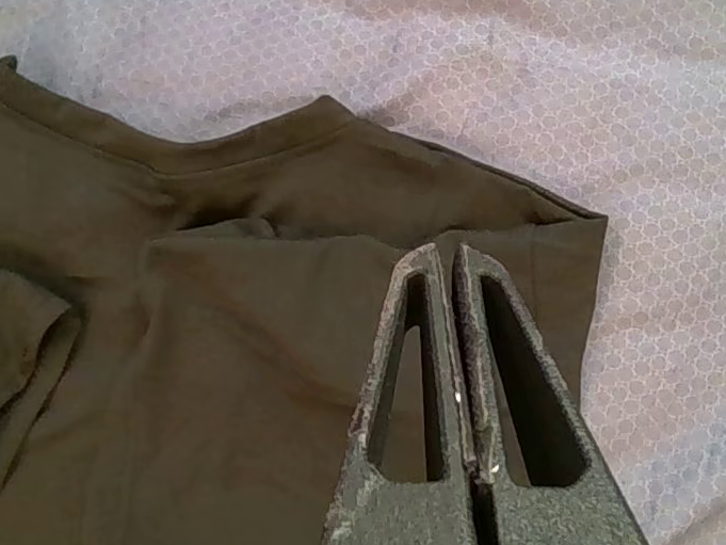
- pixel x=115, y=12 depth estimate: 0.40 m.
- viewer distance to pixel x=690, y=138: 0.32 m.
- pixel x=522, y=207 depth: 0.33 m.
- farther item, pixel x=12, y=246 vs pixel x=355, y=340: Pixel x=12, y=246.
